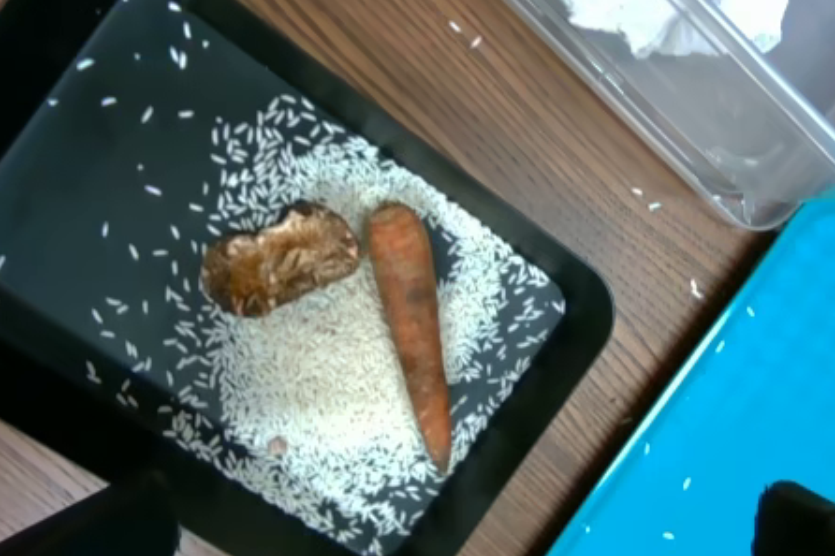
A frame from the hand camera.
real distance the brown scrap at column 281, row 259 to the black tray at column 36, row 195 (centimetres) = 11
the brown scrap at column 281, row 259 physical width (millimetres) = 33
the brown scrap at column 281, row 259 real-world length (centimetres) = 7
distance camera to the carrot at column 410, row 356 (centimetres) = 27
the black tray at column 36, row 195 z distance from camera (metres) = 0.26
